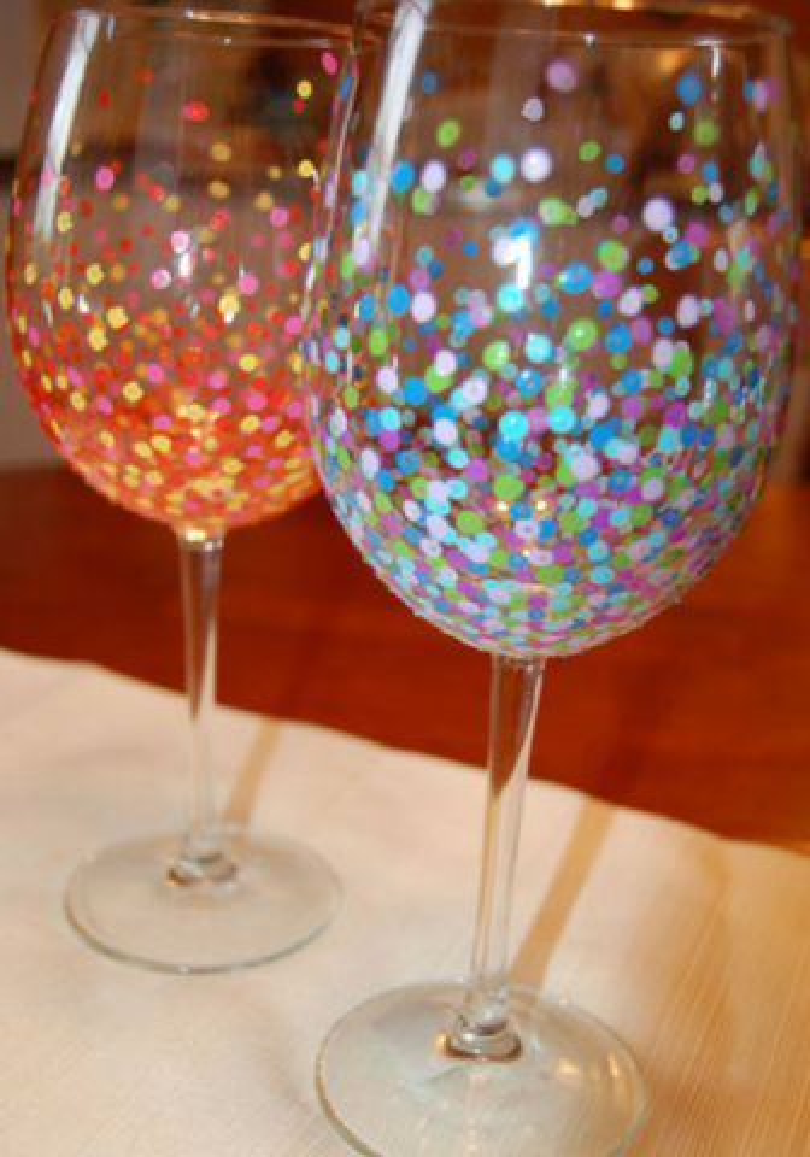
> The glass foot at (201, 909) — depth (centimeters)? Round it. Use a full sentence.
The distance between the camera and the glass foot at (201, 909) comes out to 53 centimeters.
> Depth of the wine glass stem at (497, 859) from the viewer (centimeters)? Round it. Use a full sentence.
The wine glass stem at (497, 859) lies at roughly 47 centimeters from the camera.
> I need to know: is the surface at (174, 27) over 88 centimeters from the camera? (yes/no)
no
